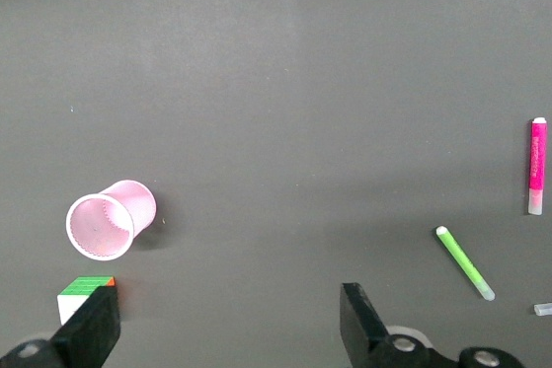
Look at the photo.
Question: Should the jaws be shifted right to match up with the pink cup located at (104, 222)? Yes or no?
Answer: no

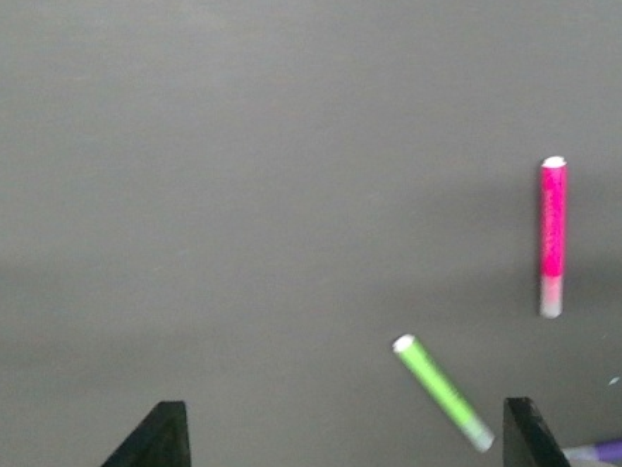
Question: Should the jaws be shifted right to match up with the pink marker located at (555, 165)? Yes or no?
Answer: yes

